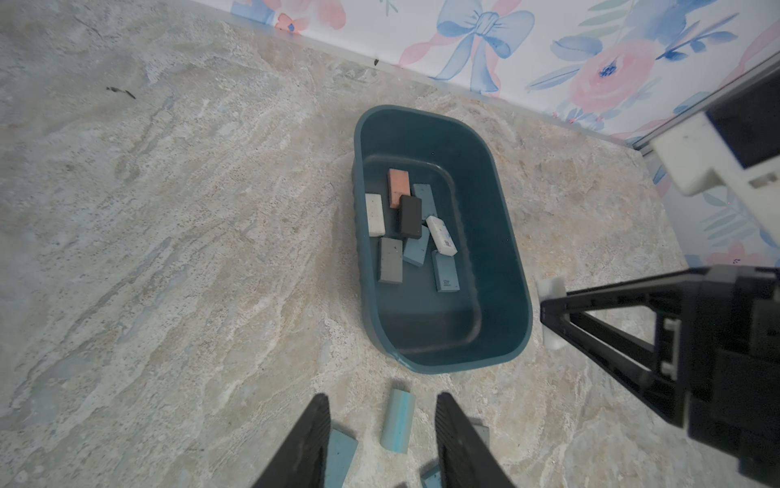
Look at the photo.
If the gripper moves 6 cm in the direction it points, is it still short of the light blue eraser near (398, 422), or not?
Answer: Yes
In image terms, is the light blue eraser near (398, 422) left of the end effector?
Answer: No
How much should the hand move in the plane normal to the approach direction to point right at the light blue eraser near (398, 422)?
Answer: 1.2 cm to the right and 14.4 cm down
